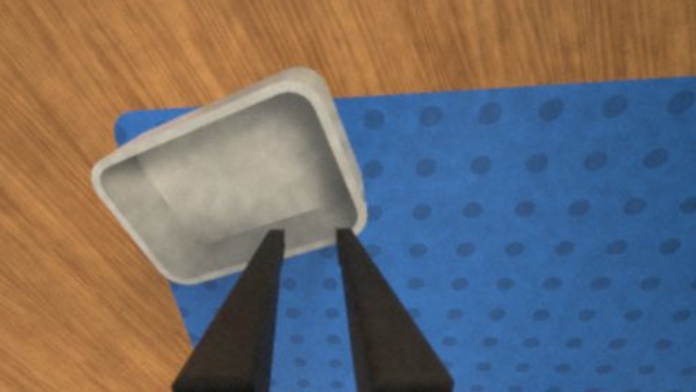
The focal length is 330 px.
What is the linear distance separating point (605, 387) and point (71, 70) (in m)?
0.396

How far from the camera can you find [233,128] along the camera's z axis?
161 millimetres

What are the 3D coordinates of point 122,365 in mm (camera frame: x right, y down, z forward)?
(-190, 141, 259)

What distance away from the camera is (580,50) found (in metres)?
0.154

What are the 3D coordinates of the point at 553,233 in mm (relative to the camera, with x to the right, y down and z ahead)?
(111, 20, 201)

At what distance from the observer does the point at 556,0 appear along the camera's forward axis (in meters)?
0.144

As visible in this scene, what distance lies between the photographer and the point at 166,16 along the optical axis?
138 millimetres

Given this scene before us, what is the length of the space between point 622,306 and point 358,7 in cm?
23.6

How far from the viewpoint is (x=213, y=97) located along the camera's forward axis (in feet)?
0.511

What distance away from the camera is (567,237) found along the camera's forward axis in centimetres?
20.3

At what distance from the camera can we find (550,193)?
0.188m

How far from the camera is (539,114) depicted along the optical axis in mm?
167

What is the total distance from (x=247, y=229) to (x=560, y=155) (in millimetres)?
168

